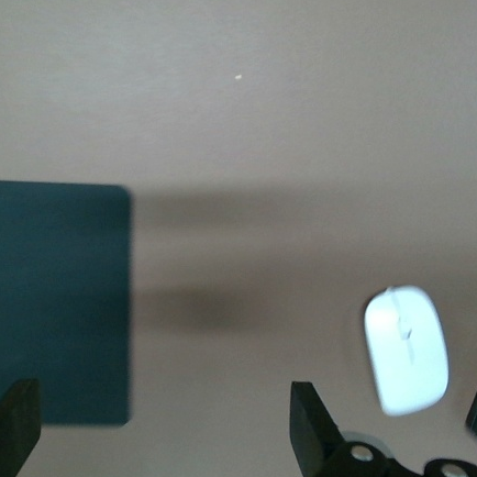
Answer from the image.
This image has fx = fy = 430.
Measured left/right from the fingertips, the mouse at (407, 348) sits eighteen centimetres to the right.
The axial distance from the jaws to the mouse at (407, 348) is eighteen centimetres.
